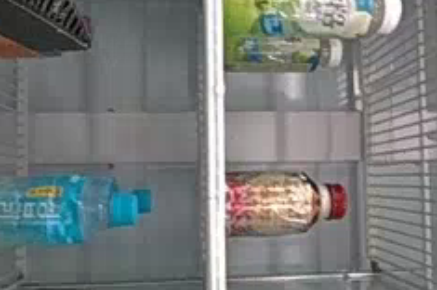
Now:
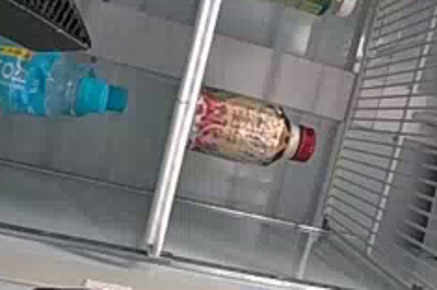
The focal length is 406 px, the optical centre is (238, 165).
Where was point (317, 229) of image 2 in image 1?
[366, 274]
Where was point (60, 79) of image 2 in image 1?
[89, 202]
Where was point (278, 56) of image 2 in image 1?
[281, 117]
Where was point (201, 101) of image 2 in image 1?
[227, 188]
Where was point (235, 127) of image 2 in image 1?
[266, 205]
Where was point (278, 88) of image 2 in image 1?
[289, 146]
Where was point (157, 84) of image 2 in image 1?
[177, 173]
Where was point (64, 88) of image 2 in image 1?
[95, 210]
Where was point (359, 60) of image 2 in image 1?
[359, 97]
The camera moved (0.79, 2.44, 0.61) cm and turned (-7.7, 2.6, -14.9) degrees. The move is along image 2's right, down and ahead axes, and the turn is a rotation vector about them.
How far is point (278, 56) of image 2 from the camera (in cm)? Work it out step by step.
In image 1: (281, 117)
Lens distortion: small
With the camera's turn undone = (281, 117) rotated by (7.7, -2.6, 14.9) degrees = (282, 72)
Shift in y = 72 - 56 = 16 px
Pixels from centre = 72 - 165 = -93 px
Depth = (focal length * move down - pixels from centre * move ahead) / shift = (406 * 2.44 - (-93) * 0.61) / 16 = (990.64 - (-56.73)) / 16 = 1047.37 / 16 = 65.5 cm
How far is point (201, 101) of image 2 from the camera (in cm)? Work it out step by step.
In image 1: (227, 188)
Lens distortion: small
With the camera's turn undone = (227, 188) rotated by (7.7, -2.6, 14.9) degrees = (210, 128)
Shift in y = 128 - 101 = 27 px
Pixels from centre = 128 - 165 = -37 px
Depth = (focal length * move down - pixels from centre * move ahead) / shift = (406 * 2.44 - (-37) * 0.61) / 27 = (990.64 - (-22.57)) / 27 = 1013.21 / 27 = 37.5 cm
